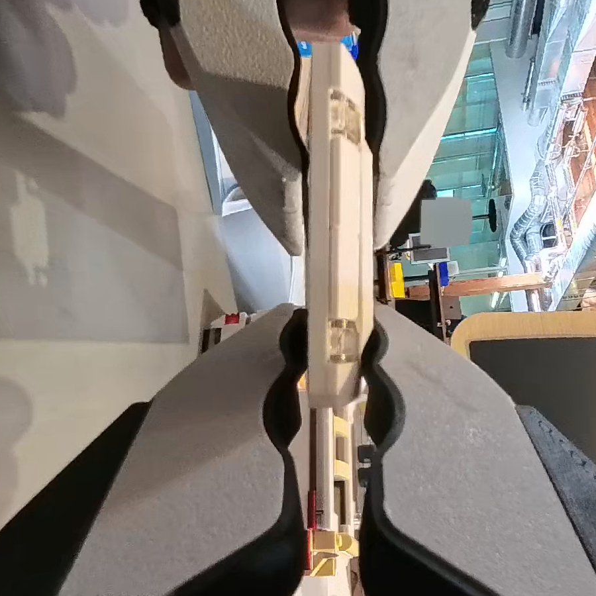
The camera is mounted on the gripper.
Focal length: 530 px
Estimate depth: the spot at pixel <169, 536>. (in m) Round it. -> ~0.07 metres.
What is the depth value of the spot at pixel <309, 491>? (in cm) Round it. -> ~23 centimetres.
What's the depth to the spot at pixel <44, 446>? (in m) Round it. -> ~0.17 metres.
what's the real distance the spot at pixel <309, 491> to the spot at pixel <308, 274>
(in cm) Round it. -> ~16 centimetres.
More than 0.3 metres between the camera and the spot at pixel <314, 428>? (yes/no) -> No.
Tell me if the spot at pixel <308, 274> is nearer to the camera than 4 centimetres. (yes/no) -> No.
